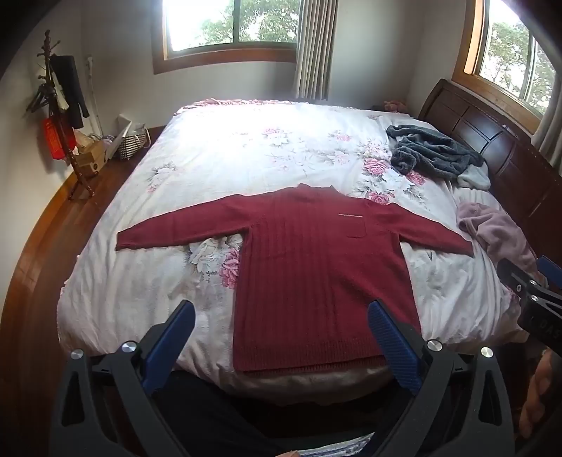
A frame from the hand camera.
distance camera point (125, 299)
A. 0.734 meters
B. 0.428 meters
B
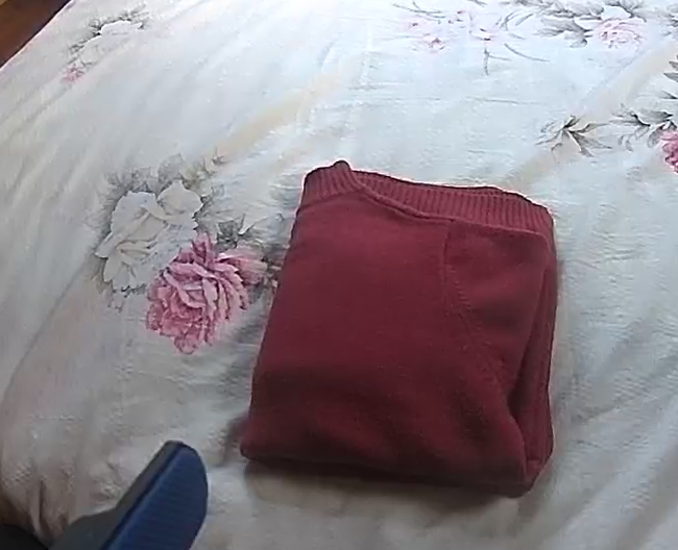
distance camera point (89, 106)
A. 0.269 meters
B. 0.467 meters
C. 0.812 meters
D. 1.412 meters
C
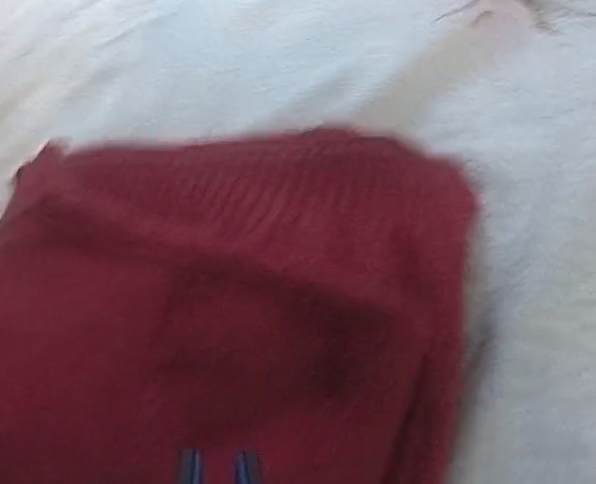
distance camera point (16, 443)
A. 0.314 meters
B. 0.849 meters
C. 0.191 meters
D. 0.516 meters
C
